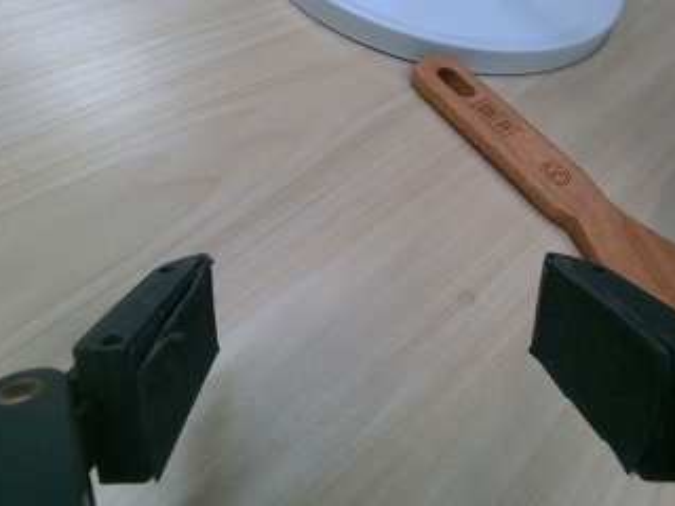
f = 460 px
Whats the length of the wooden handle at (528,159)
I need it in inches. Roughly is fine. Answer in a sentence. The estimate for the length of the wooden handle at (528,159) is 4 inches.
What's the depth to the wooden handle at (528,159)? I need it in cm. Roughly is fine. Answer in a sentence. The z-distance from the camera to the wooden handle at (528,159) is 18 centimetres.
